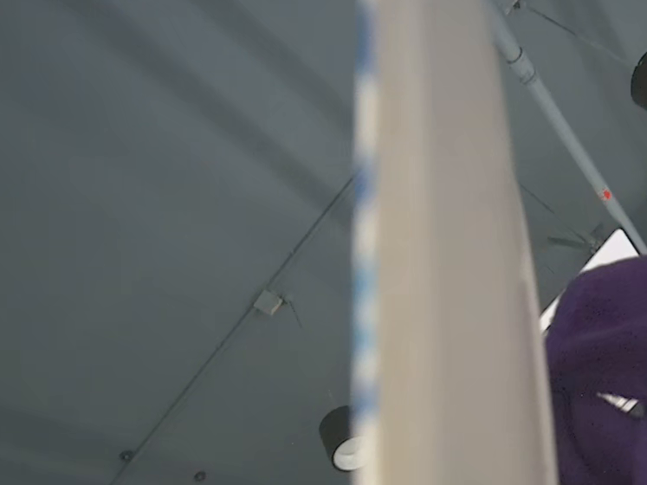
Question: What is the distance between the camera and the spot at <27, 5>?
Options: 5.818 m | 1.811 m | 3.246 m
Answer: 1.811 m

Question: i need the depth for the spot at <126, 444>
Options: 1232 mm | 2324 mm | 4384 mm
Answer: 2324 mm

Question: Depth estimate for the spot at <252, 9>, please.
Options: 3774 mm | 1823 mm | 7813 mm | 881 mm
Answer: 1823 mm

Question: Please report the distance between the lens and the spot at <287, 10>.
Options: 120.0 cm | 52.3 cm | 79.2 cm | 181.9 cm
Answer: 181.9 cm

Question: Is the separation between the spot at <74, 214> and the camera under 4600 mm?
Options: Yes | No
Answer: Yes

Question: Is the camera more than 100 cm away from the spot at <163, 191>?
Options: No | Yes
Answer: Yes

